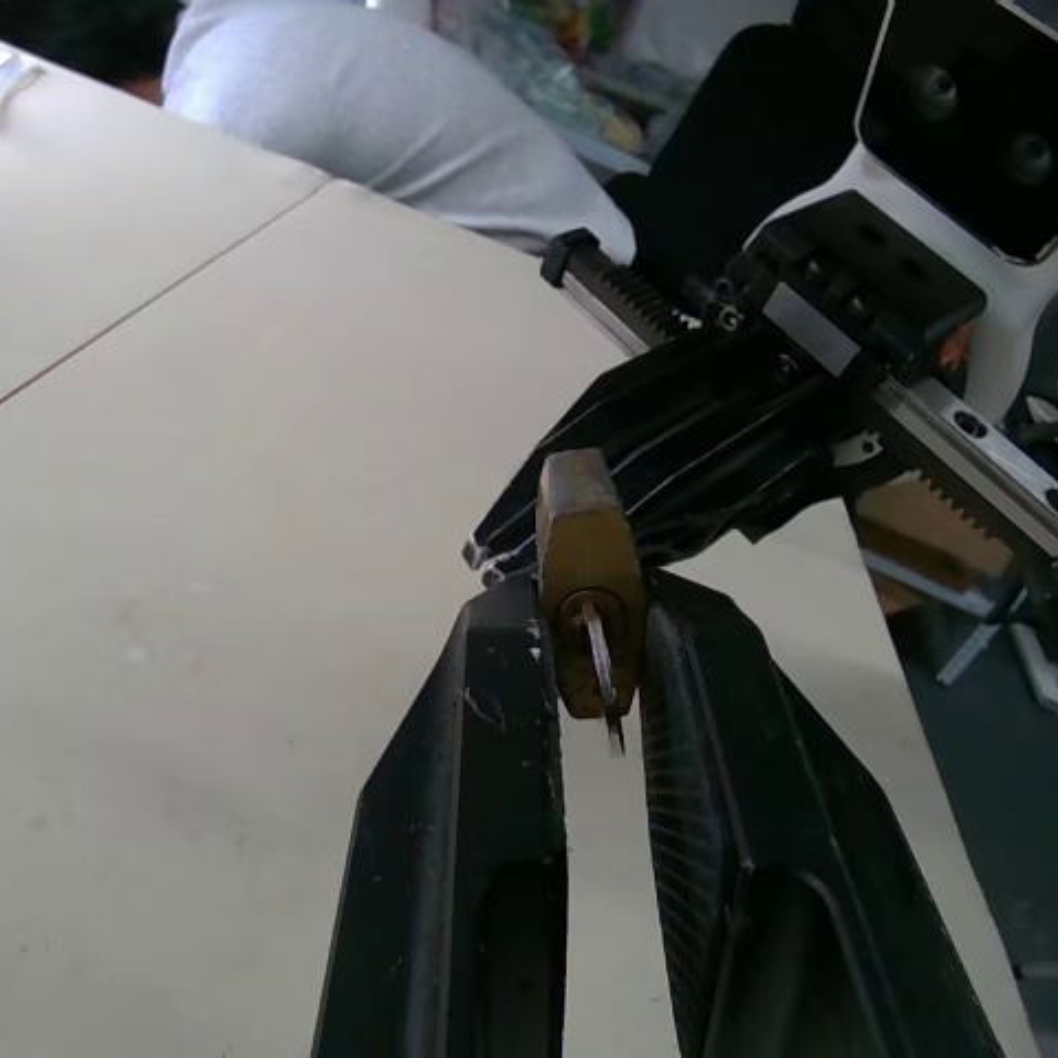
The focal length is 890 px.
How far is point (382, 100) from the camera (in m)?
0.77
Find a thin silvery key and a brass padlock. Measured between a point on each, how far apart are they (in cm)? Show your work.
Thin silvery key: pixel (602, 664), depth ≈ 8.9 cm
Brass padlock: pixel (589, 580), depth ≈ 9.3 cm
Offset in the image plane ≈ 0.8 cm
Depth offset = 9.3 − 8.9 = 0.4 cm
Straight-line distance = √(offset in the image plane² + depth offset²) = √(0.8² + 0.4²) = 0.9 cm
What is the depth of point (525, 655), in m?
0.08
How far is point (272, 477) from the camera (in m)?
0.35
